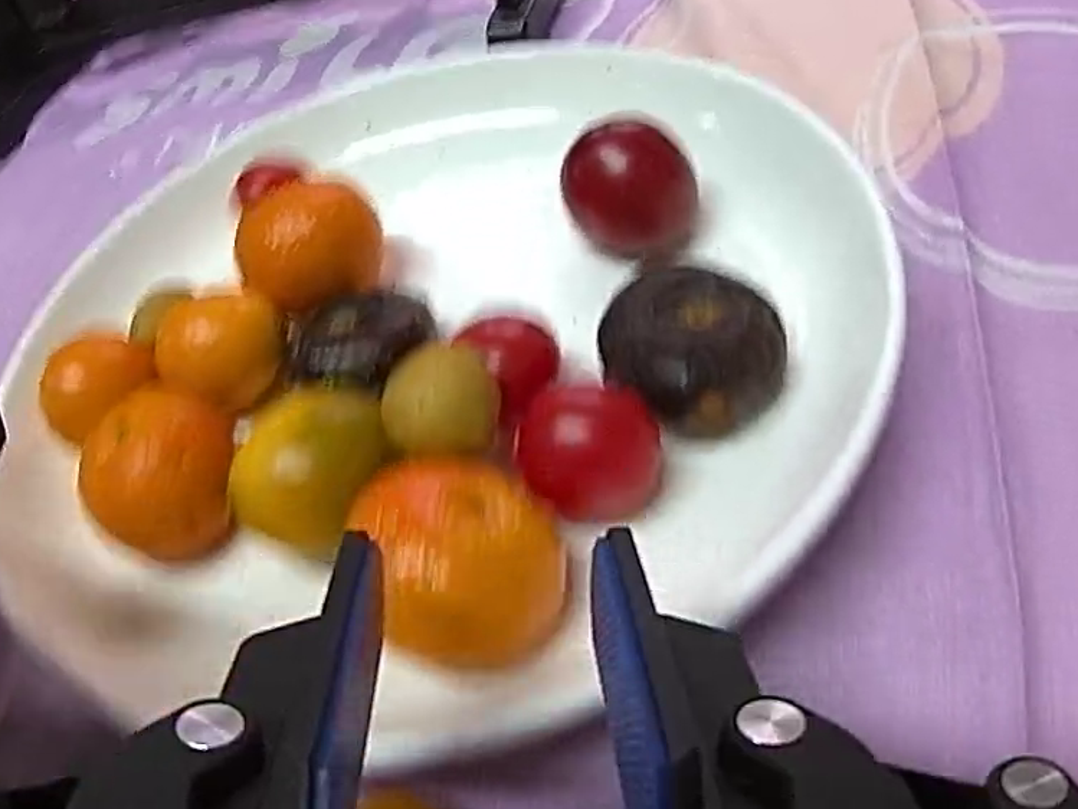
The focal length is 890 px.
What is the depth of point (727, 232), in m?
0.245
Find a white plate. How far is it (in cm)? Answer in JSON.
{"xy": [452, 150], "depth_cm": 30.7}
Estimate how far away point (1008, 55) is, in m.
0.263
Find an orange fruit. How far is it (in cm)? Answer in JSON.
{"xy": [477, 573], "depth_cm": 15.5}
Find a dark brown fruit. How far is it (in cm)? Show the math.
Position in the image: (693, 339)
Edge pixels: (624, 288), (768, 405)
Span in the image = sqrt((768 - 624)^2 + (405 - 288)^2) = 186 px
Real span: about 4.4 cm
Distance from the camera = focal length * real span / span in the image = 890 * 4.4 / 186 = 21.1 cm
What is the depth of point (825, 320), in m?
0.203
